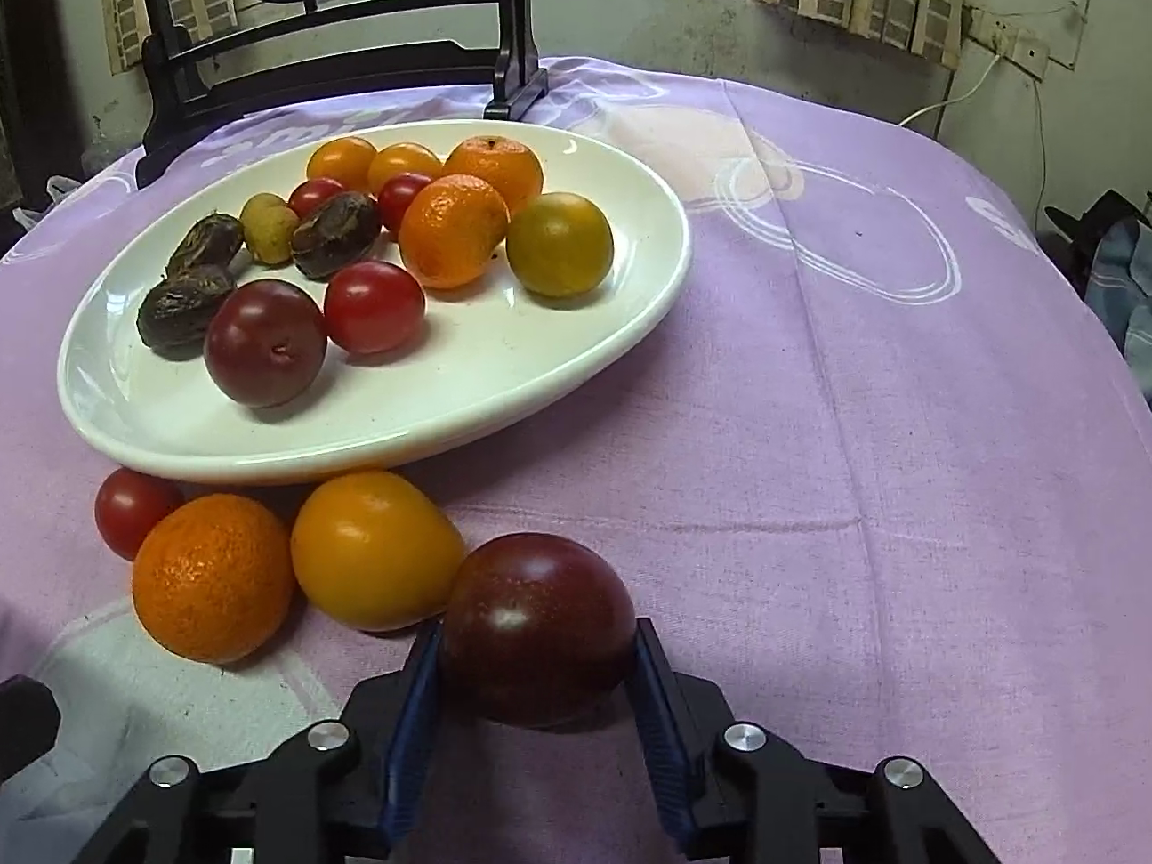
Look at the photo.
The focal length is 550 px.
> Measuring each object's horizontal distance from the right edge of the image, which is closer, the red tomato seen at (135, 512) or the yellow-orange fruit seen at (376, 550)?
1) the red tomato 2) the yellow-orange fruit
2
> If the yellow-orange fruit seen at (376, 550) slides right in the image, does the sideways gap between it and the red tomato seen at (135, 512) get smaller?
1) yes 2) no
2
> If this photo were cropped to just its left half, would most of the black wooden stand seen at (323, 68) survive the crop?
1) yes 2) no
1
